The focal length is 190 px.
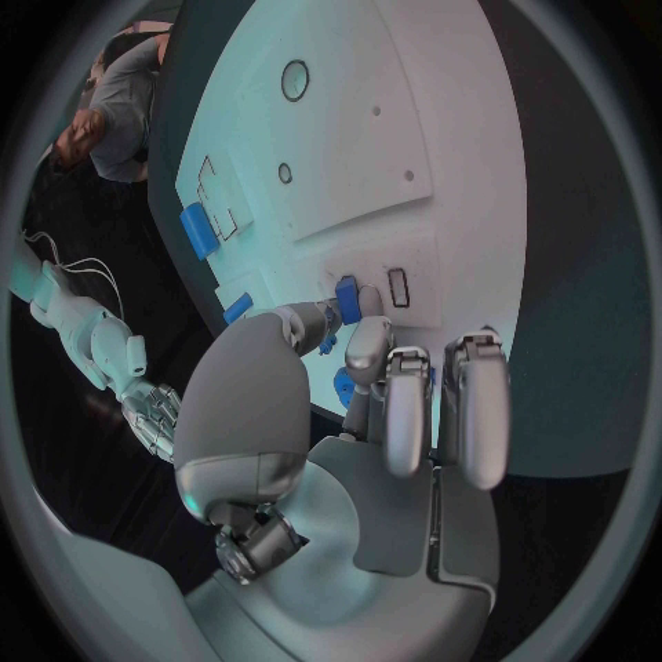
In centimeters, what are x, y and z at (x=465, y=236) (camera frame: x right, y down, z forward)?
(7.1, -4.2, 8.2)

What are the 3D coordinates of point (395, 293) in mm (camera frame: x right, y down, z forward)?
(40, -20, 118)

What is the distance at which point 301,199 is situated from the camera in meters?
0.116

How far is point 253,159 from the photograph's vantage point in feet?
0.396

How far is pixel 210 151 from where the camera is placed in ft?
0.444

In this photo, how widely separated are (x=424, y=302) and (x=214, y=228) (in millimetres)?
227

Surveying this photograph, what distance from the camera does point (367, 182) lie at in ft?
0.293

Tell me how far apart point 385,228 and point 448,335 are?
2.93 inches

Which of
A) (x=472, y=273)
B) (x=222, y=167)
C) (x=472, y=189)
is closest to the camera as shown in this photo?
(x=472, y=189)

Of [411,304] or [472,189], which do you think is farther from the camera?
[411,304]

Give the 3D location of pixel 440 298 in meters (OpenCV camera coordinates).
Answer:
(0.067, -0.017, 0.107)

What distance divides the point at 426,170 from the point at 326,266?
0.287 feet

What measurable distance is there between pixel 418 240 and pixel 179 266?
552 mm

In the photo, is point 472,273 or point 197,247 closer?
point 472,273

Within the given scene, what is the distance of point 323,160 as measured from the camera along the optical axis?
3.69 inches

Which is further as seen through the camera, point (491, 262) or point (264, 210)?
point (264, 210)

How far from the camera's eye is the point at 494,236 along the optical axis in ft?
0.238

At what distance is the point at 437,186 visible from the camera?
77mm

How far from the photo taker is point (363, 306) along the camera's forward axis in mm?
123

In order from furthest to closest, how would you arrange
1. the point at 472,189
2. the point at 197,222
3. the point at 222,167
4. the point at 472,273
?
the point at 197,222, the point at 222,167, the point at 472,273, the point at 472,189

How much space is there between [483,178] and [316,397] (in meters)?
0.310

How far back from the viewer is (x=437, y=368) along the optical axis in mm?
140

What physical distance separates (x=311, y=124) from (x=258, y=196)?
0.078 metres
